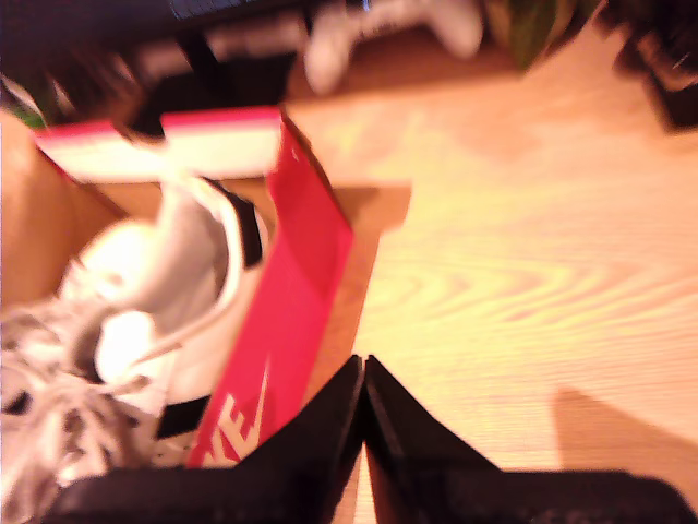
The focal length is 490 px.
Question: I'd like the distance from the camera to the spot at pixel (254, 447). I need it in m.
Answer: Approx. 0.242 meters.

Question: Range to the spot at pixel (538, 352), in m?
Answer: Approx. 0.257 meters.

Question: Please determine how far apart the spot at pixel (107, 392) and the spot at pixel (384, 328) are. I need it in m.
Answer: Approx. 0.150 meters.

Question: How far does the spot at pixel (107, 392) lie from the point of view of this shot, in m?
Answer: Approx. 0.210 meters.

